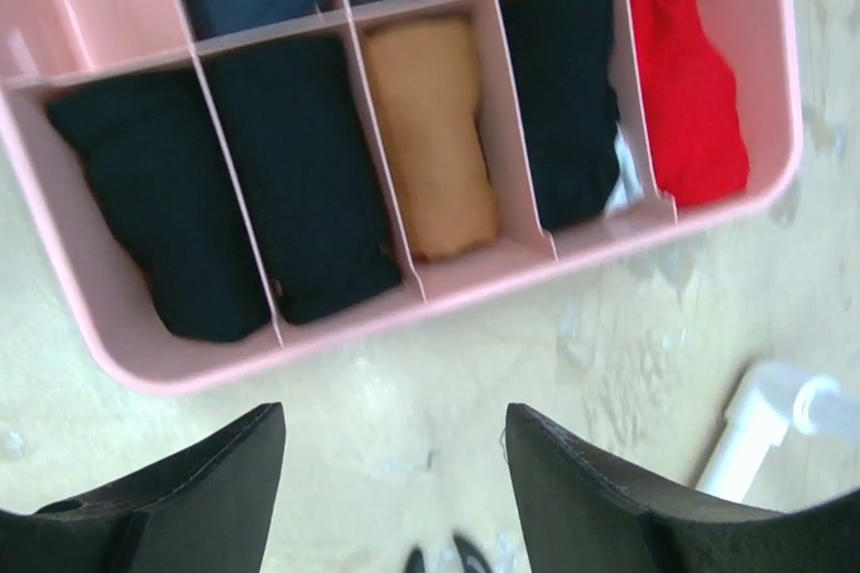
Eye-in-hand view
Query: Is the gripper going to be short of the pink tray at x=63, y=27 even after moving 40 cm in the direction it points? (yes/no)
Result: no
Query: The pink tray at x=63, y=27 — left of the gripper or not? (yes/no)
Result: yes
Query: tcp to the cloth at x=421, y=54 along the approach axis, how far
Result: roughly 14.5 cm
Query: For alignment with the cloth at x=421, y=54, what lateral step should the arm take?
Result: right by 1.2 cm
